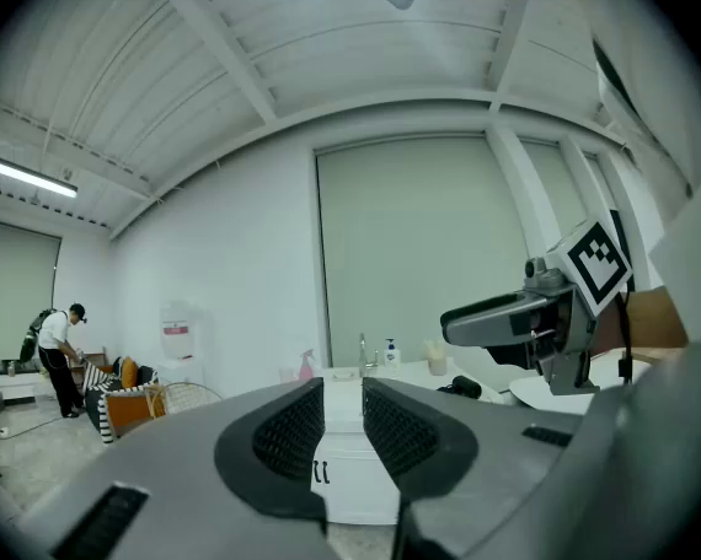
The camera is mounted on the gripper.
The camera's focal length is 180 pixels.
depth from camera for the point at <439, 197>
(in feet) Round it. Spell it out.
Four feet
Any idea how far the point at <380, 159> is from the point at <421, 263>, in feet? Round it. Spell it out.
Three feet
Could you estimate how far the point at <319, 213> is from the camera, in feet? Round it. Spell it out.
Five feet
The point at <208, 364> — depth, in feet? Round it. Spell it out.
Four feet
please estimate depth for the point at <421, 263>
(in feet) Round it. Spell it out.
Four feet
